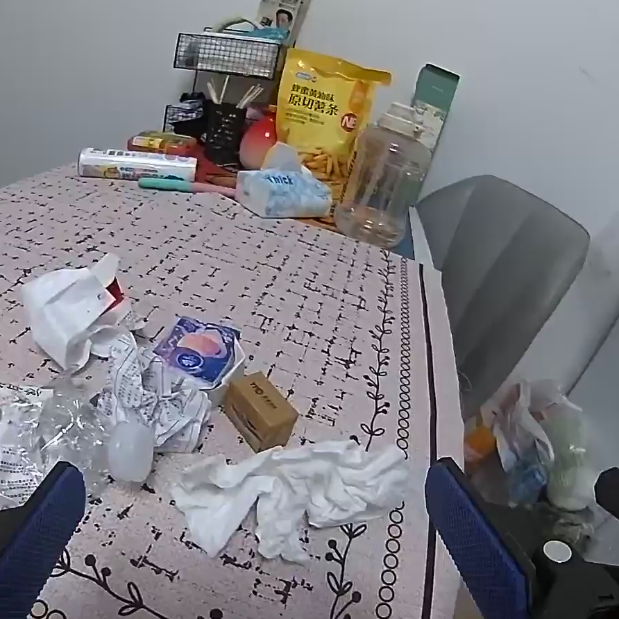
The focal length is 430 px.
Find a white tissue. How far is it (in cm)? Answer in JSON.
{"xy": [332, 484], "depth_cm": 23.3}
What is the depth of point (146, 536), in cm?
21.5
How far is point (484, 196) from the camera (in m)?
0.864
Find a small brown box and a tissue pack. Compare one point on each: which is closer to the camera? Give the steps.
Small brown box: pixel (259, 412), depth ≈ 26.8 cm
Tissue pack: pixel (267, 193), depth ≈ 60.4 cm
Compare the depths: 26.8 < 60.4
Closer: small brown box
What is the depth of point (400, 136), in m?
0.554
